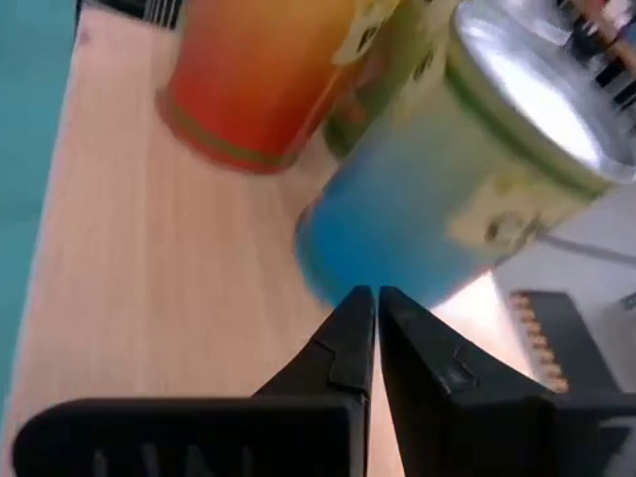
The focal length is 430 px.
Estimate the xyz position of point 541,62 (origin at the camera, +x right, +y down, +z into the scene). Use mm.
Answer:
(69, -54, 128)

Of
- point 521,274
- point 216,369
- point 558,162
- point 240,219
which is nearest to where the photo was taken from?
point 558,162

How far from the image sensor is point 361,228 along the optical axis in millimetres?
138

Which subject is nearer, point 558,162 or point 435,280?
point 558,162

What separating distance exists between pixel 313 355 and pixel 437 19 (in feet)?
0.463

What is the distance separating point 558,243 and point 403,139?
2636 mm

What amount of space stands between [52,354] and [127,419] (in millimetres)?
101

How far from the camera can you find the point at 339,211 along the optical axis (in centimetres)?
14.4

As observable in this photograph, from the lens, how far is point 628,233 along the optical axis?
115.22 inches

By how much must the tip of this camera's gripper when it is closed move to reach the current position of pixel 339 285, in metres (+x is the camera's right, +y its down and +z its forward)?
(-0.009, -0.001, 0.044)

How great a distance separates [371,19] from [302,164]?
0.262ft

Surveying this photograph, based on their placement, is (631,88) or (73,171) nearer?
(73,171)

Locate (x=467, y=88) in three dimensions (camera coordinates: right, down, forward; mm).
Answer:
(36, -36, 101)

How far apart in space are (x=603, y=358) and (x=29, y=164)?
7.749ft

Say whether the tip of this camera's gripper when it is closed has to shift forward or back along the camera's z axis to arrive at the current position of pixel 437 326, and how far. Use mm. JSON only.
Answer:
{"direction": "back", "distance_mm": 29}

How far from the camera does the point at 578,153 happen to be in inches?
4.05

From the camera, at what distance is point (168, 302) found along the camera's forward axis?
13.9 centimetres

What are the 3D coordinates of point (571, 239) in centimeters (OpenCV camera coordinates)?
(152.8, 0.4, 248.7)

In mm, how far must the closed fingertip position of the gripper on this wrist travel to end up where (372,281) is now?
37

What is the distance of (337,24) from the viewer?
0.432 ft

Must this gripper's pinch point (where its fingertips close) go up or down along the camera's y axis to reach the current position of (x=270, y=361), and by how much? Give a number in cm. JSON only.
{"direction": "down", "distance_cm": 2.2}

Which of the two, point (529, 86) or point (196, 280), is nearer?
point (529, 86)

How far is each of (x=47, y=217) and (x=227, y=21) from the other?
3.24 inches

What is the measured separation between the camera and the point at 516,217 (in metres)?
0.116

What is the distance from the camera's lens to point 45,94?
338 millimetres

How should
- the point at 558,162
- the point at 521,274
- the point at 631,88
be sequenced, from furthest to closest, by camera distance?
the point at 631,88 > the point at 521,274 > the point at 558,162

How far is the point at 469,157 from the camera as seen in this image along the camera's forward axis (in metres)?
0.107
